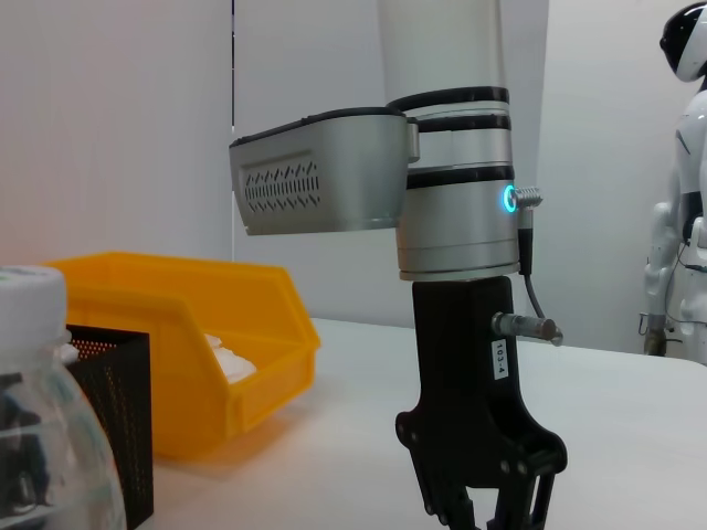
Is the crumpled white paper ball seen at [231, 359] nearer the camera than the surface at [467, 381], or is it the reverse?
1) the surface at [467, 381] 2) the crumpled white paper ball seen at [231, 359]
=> 1
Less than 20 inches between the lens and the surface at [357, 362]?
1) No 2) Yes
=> 1
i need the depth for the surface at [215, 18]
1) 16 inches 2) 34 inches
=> 2
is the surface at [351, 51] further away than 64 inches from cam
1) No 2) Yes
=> 1
